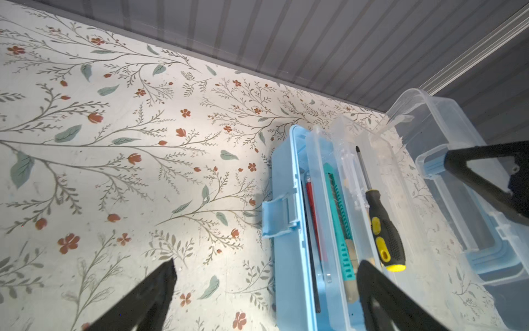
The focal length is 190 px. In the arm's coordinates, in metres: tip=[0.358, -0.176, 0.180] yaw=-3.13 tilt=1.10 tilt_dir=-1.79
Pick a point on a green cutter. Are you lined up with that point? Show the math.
Green cutter: at (339, 218)
Where the gripper would land, going straight down: (204, 288)
Gap right in the image ≈ 0.144 m
Gap up in the image ≈ 0.070 m
Image right, in the arm's axes = (cos(yaw), sin(yaw)) = (cos(-3.13), sin(-3.13)) = (-1.000, -0.012)
Image up, in the arm's axes = (-sin(yaw), cos(yaw)) = (0.012, -1.000)
Move = gap right × image right + gap up × image up = 0.144 × (-1.000, -0.012) + 0.070 × (0.012, -1.000) = (-0.143, -0.072) m
Target = tip + move = (0.358, -0.176) + (-0.143, -0.072) = (0.215, -0.248) m
Length of the move = √((-0.143)² + (-0.072)²) = 0.160 m
Lined up (within 0.02 m)? 0.160 ≥ 0.02, so no
